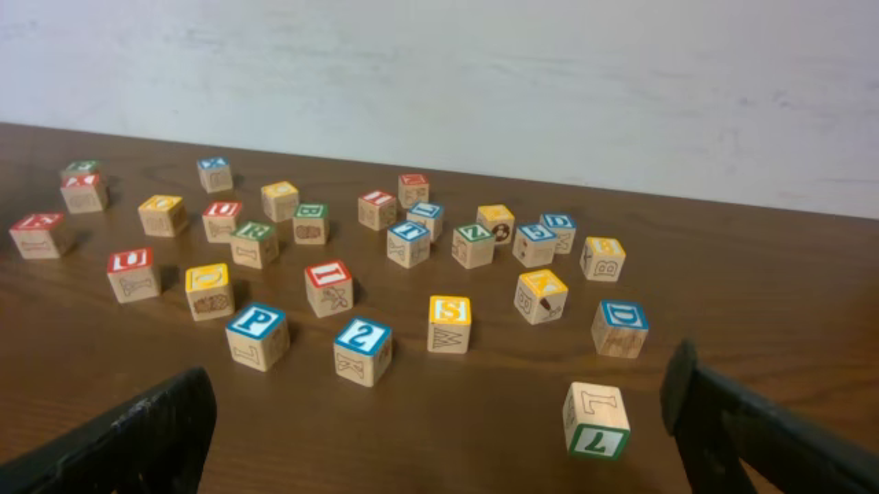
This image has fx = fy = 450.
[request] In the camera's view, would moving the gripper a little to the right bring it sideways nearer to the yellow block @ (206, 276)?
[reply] no
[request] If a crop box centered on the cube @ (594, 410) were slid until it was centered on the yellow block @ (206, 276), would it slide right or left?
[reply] left
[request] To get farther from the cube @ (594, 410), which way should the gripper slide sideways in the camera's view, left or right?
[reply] left
